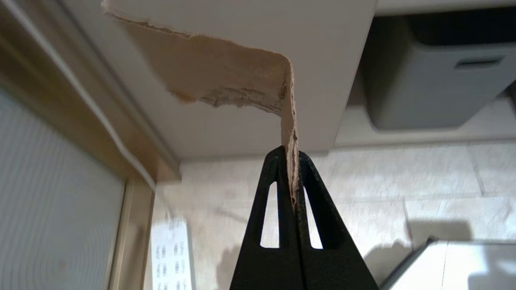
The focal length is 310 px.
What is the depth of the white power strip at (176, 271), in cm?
72.1
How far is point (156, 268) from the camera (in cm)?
70.8
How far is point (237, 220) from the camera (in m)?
0.773
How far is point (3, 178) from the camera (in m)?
0.395
